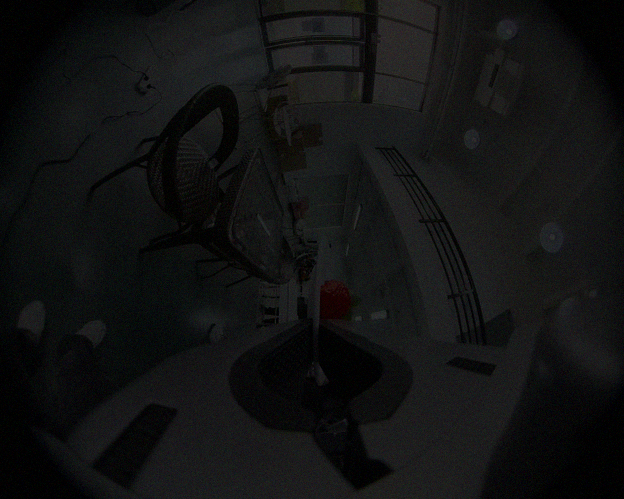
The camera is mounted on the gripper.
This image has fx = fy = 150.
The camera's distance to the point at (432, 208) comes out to two hundred sixty-four centimetres.
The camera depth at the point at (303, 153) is three hundred ninety-six centimetres.
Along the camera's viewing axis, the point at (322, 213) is six hundred fifty-two centimetres out.
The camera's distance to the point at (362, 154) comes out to three hundred fifty-one centimetres.
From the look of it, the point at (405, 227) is two hundred twenty-four centimetres from the camera.
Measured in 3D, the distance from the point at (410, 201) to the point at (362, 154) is one hundred eighty-nine centimetres.
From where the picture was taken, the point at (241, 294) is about one hundred fifty-three centimetres away.
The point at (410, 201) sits two hundred seventy-four centimetres from the camera.
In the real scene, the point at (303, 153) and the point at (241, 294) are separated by four hundred nineteen centimetres, point to point.
